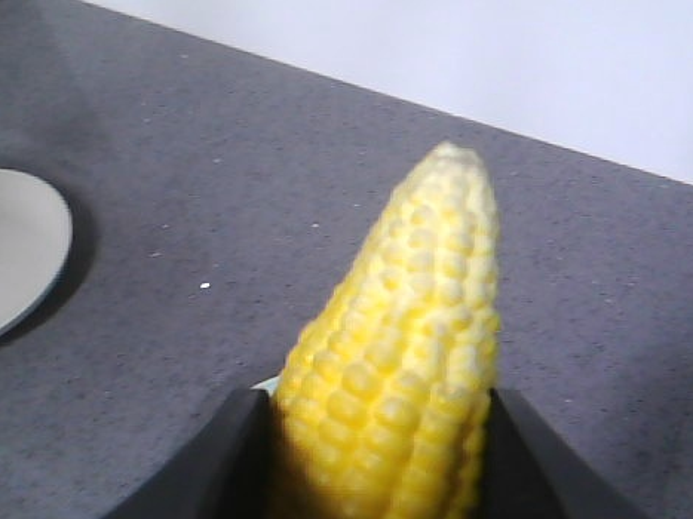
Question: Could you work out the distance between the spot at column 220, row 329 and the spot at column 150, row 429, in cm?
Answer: 9.3 cm

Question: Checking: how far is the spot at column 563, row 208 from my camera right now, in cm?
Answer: 64.1 cm

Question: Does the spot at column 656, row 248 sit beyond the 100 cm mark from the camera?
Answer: no

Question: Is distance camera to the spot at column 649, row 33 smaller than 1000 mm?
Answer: yes

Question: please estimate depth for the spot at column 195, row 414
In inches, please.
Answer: 21.3 in

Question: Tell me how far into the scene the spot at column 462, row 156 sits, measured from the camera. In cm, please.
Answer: 12.1 cm

